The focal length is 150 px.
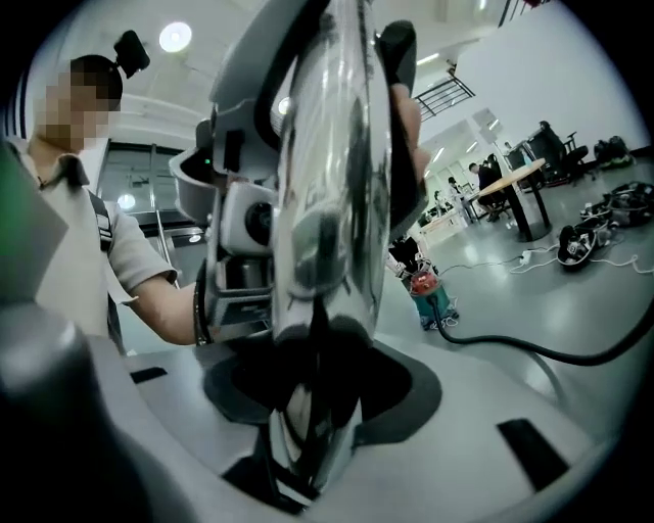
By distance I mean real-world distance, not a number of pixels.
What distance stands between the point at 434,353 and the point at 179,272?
9.517ft

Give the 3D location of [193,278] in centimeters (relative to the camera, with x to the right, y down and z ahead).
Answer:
(-179.3, 32.8, 177.8)

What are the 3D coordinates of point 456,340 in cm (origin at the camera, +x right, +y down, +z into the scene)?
(94.6, 61.0, 81.5)

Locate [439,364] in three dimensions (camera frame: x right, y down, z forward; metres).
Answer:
(0.802, 0.751, 0.782)

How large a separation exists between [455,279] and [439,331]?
1.103 metres

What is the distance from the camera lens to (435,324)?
3.738 feet

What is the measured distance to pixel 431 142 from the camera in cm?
317.1

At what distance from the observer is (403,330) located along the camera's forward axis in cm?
141.5

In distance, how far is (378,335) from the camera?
1.602 metres

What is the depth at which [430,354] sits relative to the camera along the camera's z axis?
909 mm

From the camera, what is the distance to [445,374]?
683 millimetres

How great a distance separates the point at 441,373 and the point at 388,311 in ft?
4.341

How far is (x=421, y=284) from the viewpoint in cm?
121.2

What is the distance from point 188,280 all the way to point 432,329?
2878mm

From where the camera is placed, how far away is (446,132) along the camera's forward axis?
2824mm

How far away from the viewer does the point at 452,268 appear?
1.901m
